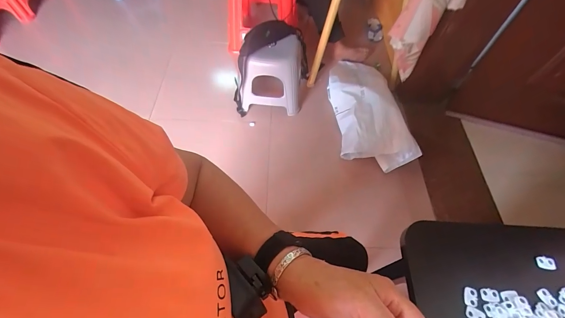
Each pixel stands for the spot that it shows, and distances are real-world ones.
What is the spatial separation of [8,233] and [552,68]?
5.242ft

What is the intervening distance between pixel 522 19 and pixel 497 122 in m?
0.535

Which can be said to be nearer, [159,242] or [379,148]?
[159,242]

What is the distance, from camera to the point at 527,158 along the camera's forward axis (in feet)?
4.043

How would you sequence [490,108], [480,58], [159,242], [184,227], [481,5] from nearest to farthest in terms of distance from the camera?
1. [159,242]
2. [184,227]
3. [481,5]
4. [480,58]
5. [490,108]

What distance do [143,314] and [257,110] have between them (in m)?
1.222

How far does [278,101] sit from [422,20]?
66.5 cm

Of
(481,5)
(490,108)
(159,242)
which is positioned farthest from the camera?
(490,108)

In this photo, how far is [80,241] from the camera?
157mm

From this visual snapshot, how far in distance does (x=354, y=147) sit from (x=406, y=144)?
0.719ft

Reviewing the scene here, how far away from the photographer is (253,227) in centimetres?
30.1

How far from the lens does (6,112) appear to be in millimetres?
139

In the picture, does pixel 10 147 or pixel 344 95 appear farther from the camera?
pixel 344 95

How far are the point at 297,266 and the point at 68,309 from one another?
0.573ft

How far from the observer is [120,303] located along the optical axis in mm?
166

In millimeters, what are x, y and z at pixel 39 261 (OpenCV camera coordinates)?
(-127, 54, 141)

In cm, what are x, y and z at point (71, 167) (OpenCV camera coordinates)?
(-11.9, 0.5, 15.1)

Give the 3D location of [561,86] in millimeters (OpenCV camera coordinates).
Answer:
(1180, -305, 1139)

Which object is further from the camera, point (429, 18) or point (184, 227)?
point (429, 18)

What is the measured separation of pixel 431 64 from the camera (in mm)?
1230

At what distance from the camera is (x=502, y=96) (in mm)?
1267

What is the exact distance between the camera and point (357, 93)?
1299 millimetres

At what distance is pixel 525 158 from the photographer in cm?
123.4
